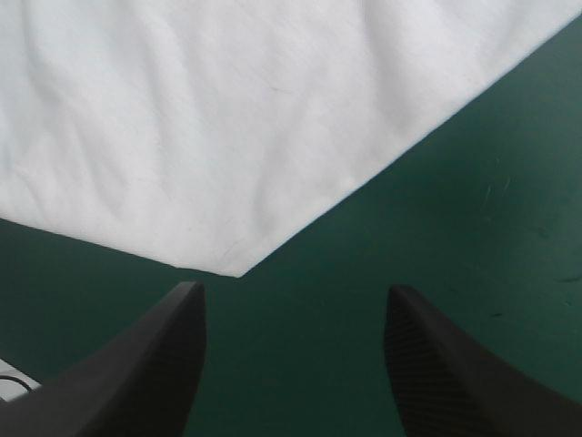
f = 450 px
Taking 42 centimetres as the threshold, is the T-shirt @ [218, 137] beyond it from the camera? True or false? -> false
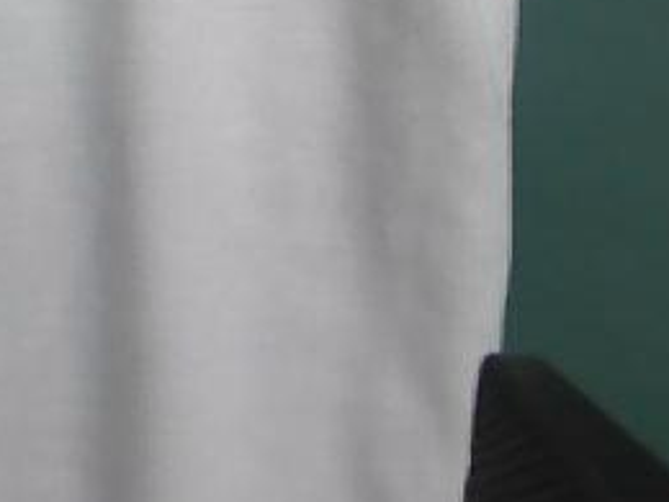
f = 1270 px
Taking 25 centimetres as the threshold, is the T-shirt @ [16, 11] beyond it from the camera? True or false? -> false
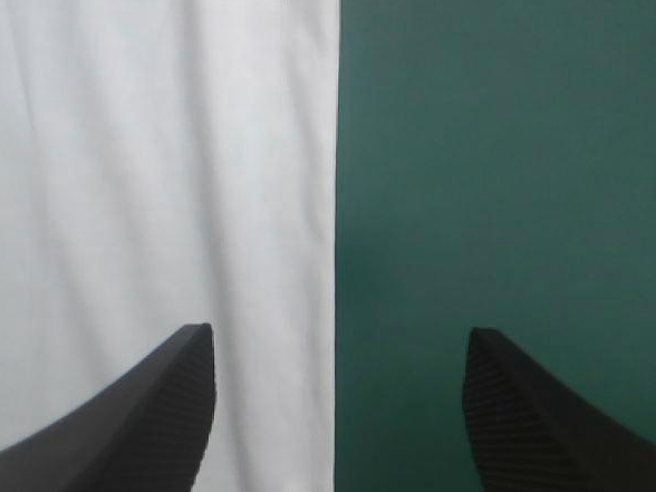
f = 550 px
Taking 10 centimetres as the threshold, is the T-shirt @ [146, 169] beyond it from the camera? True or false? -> true
